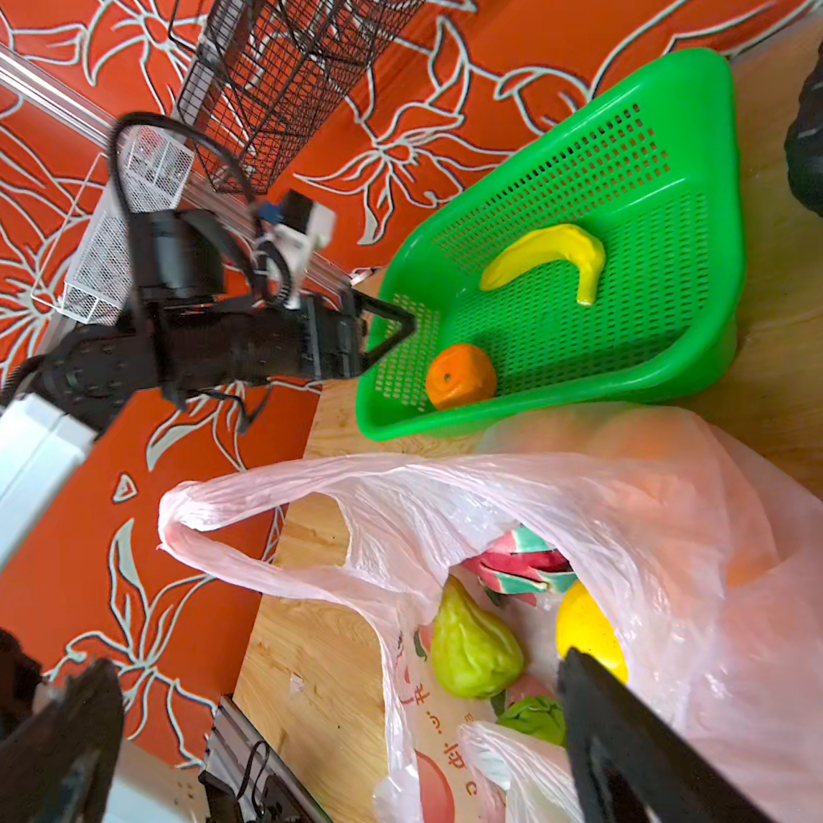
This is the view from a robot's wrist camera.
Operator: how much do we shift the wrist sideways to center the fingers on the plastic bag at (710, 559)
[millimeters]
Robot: It's 163mm right.
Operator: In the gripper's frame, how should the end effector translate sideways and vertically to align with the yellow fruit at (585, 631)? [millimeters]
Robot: Move the gripper 147mm right and 155mm down.
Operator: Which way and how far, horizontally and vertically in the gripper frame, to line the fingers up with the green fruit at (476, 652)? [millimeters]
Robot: Shift 103mm right and 233mm down.
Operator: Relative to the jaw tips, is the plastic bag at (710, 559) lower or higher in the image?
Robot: In the image, the plastic bag at (710, 559) appears higher than the jaw tips.
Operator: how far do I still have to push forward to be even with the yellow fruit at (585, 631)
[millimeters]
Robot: Approx. 136mm.
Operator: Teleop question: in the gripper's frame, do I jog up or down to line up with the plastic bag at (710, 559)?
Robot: Shift down.
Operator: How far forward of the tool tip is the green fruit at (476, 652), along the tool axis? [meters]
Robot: That'd be 0.183m.
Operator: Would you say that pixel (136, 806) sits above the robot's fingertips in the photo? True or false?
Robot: False.
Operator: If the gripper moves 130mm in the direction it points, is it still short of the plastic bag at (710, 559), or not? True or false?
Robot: False
